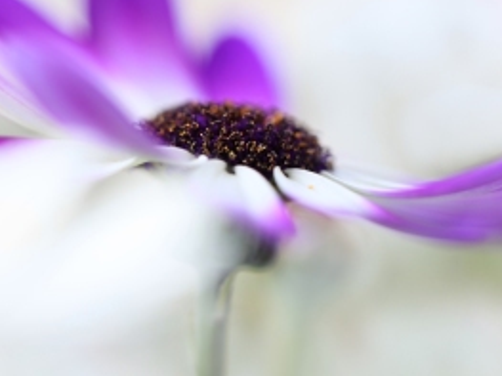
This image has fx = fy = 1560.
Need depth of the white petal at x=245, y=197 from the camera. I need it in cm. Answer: 9.0cm
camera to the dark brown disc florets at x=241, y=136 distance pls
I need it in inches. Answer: 4.1in
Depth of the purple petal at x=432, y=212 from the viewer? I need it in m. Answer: 0.090m
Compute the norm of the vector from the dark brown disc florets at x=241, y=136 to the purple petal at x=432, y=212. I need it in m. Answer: 0.019m
